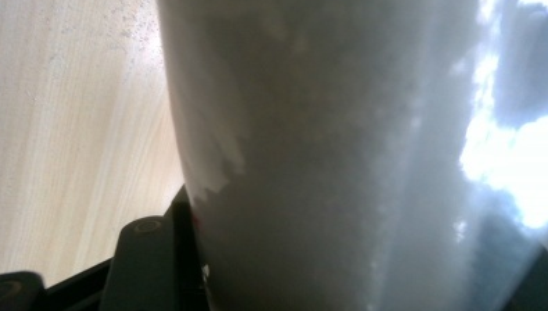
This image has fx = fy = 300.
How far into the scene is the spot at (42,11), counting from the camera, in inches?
5.7 in
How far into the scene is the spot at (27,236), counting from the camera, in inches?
7.4 in
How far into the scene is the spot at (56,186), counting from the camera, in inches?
7.6 in
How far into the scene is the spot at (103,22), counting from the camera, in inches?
7.0 in
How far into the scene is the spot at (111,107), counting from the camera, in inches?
8.4 in
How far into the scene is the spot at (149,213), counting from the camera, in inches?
12.9 in
